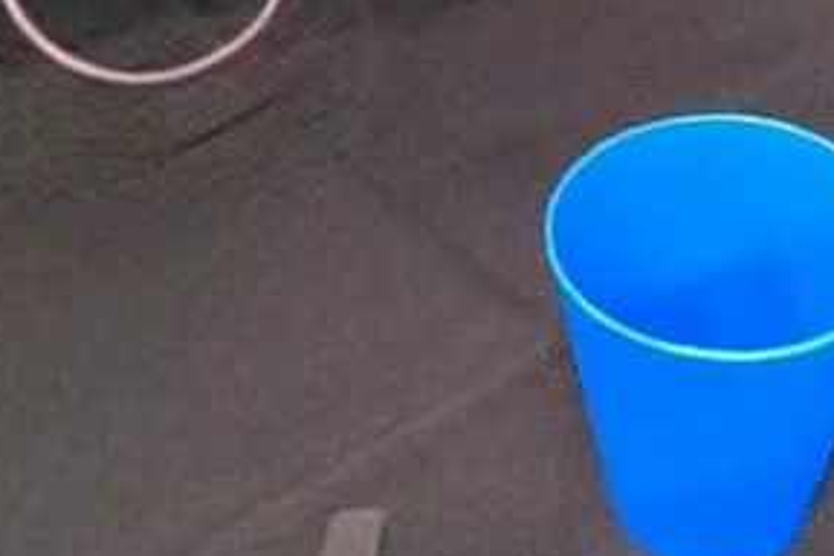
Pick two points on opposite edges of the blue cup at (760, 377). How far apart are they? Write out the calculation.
Physical size ~ 8.9 cm
Endpoints: (695, 118), (799, 530)
Size in the image = sqrt((799 - 695)**2 + (530 - 118)**2) = 425 px
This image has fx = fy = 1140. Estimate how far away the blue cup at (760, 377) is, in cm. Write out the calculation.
Depth = focal length * physical size / size in the image = 1140 * 8.9 / 425 = 23.9 cm
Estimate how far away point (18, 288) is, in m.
0.320
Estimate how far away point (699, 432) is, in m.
0.201
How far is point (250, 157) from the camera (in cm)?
35.9
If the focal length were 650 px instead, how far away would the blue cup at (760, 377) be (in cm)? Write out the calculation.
Depth = focal length * physical size / size in the image = 650 * 8.9 / 425 = 13.6 cm
